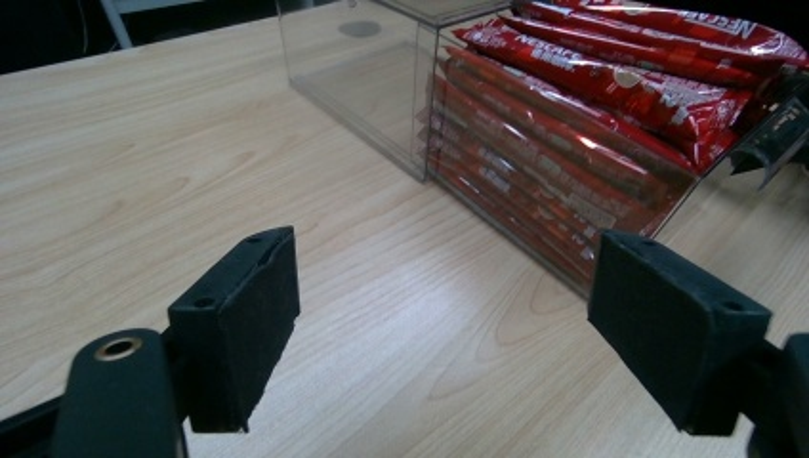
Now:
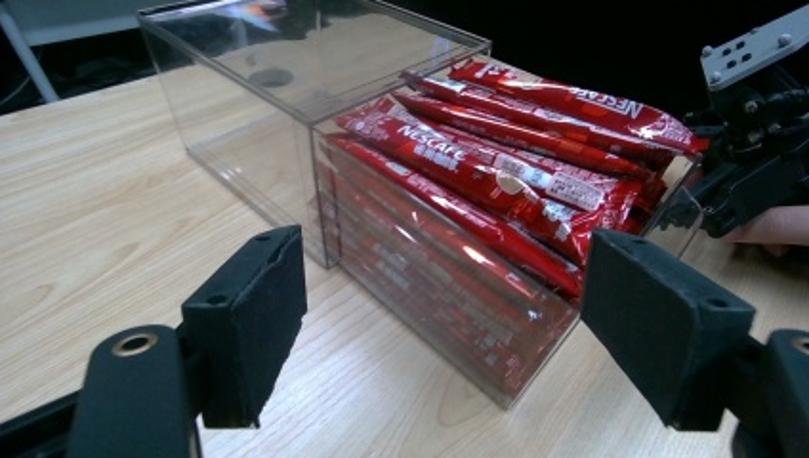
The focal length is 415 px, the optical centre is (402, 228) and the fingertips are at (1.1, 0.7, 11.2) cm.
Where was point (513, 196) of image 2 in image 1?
[629, 89]
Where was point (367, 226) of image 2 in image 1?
[476, 130]
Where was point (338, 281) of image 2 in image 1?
[433, 194]
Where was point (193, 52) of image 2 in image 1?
out of view
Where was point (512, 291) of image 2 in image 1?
[624, 171]
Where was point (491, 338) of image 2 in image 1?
[591, 230]
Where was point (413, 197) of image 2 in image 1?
[529, 94]
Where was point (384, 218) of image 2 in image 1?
[496, 119]
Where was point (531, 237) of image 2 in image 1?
[642, 130]
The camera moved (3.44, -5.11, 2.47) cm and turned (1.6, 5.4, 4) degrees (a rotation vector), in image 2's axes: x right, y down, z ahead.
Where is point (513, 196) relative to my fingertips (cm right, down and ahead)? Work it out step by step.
Match in image 1: (629, 89)
Lens distortion: small
With the camera's turn undone = (629, 89) rotated by (-1.6, -5.4, -4) degrees = (570, 94)
Shift in y = 94 − 196 = -102 px
Pixels from centre = 94 − 228 = -134 px
Depth = (focal length × move down − pixels from centre × move ahead) ÷ shift = (415 × (-5.11) − (-134) × 2.47) ÷ (-102) = (-2120.65 − (-330.98)) ÷ (-102) = -1789.67 ÷ (-102) = 17.5 cm
Right of the camera = (x − centre x) × depth ÷ focal length = (513 − 402) × 17.5 ÷ 415 = 4.7 cm
Down from the camera = (y − centre y) × depth ÷ focal length = (196 − 228) × 17.5 ÷ 415 = -1.3 cm
Offset = (right, down, depth) − fingertips = (4.7, -1.3, 17.5) − (1.1, 0.7, 11.2) = (3.6, -2.0, 6.3) cm
Between the fingers? no
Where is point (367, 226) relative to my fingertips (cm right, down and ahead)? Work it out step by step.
Match in image 1: (476, 130)
Lens distortion: small
With the camera's turn undone = (476, 130) rotated by (-1.6, -5.4, -4) degrees = (429, 140)
Shift in y = 140 − 226 = -86 px
Pixels from centre = 140 − 228 = -88 px
Depth = (focal length × move down − pixels from centre × move ahead) ÷ shift = (415 × (-5.11) − (-88) × 2.47) ÷ (-86) = (-2120.65 − (-217.36)) ÷ (-86) = -1903.29 ÷ (-86) = 22.1 cm
Right of the camera = (x − centre x) × depth ÷ focal length = (367 − 402) × 22.1 ÷ 415 = -1.9 cm
Down from the camera = (y − centre y) × depth ÷ focal length = (226 − 228) × 22.1 ÷ 415 = -0.1 cm
Offset = (right, down, depth) − fingertips = (-1.9, -0.1, 22.1) − (1.1, 0.7, 11.2) = (-3.0, -0.8, 10.9) cm
Between the fingers? no
